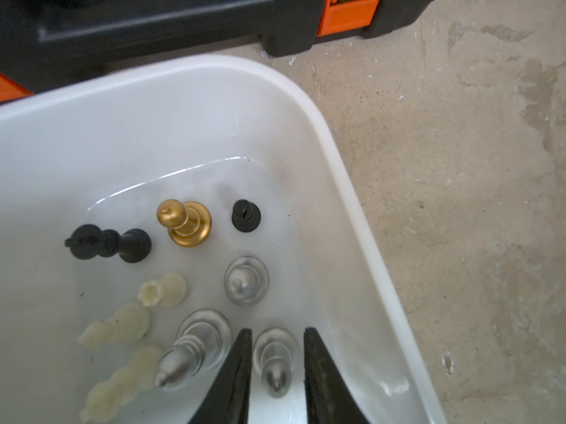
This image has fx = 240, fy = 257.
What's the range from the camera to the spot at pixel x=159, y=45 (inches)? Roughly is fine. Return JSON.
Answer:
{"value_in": 5}
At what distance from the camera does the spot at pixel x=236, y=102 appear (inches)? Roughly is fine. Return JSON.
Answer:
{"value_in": 4}
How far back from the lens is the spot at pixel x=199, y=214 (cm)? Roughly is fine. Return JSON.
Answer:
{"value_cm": 14}
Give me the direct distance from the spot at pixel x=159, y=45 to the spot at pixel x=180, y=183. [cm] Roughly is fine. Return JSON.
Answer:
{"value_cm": 8}
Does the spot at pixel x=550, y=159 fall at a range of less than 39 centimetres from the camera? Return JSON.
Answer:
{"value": true}
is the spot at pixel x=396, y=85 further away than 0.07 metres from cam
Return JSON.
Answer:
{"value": true}
